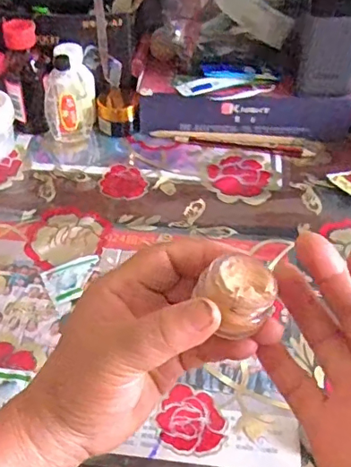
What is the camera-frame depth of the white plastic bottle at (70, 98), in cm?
52.5
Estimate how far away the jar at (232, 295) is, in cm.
22.6
